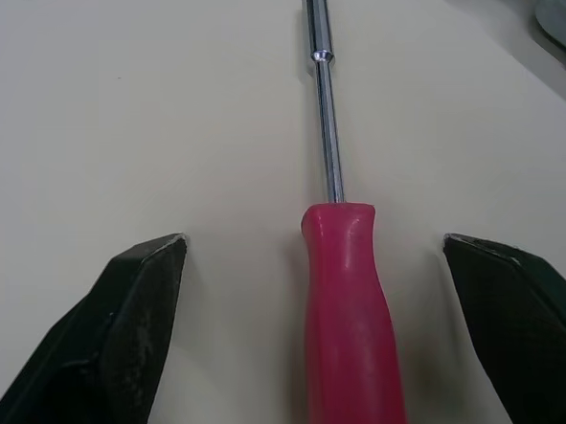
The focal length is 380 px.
**If you stretched a string from the spot at (307, 172) straight to the spot at (360, 278), how long would it be (cm)? Round it. Answer in JSON.**
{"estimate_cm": 4}

**If you stretched a string from the spot at (348, 167) straight to the spot at (261, 418), how long would it be (cm)? Round it. Answer in JSON.**
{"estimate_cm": 7}

**If you stretched a string from the spot at (309, 47) straight to the spot at (325, 133), how long would it be (cm)? Round it. Answer in JSON.**
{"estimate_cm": 3}

